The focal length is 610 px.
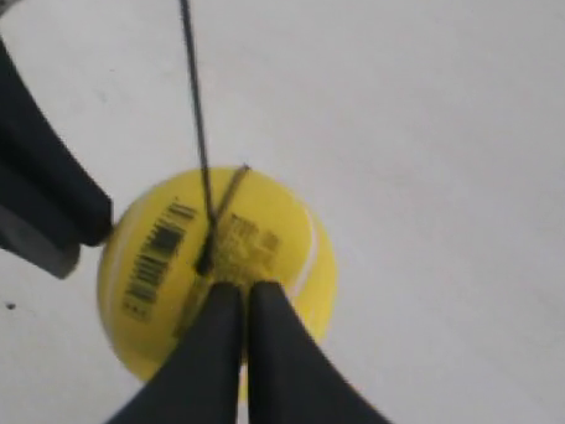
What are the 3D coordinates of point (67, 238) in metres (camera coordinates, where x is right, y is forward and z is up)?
(-0.046, 0.130, -0.006)

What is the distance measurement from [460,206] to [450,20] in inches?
6.26

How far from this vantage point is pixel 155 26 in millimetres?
407

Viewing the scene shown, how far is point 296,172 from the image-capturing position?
336mm

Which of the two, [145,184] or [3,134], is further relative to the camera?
[145,184]

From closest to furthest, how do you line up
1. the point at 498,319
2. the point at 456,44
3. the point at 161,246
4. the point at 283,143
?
the point at 161,246, the point at 498,319, the point at 283,143, the point at 456,44

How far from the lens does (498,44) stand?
0.404m

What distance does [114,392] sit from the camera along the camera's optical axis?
0.265 m

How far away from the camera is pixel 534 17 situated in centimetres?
42.2

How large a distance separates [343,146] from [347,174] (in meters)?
0.020

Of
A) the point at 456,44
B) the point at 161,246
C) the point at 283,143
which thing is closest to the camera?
the point at 161,246

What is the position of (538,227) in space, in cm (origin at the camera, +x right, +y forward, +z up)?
(13.0, 32.1, -0.7)

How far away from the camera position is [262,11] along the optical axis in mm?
420

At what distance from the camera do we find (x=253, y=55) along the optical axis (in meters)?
0.393

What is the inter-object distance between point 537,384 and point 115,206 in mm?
215

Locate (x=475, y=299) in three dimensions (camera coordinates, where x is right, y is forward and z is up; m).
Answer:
(0.090, 0.296, -0.040)

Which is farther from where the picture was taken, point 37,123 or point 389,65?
point 389,65

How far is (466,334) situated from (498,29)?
22.8 cm

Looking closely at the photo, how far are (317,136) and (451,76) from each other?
0.332ft

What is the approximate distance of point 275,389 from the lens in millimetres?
81

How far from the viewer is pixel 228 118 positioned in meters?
0.359

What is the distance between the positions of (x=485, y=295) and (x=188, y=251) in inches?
8.44

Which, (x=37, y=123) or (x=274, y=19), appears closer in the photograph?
(x=37, y=123)
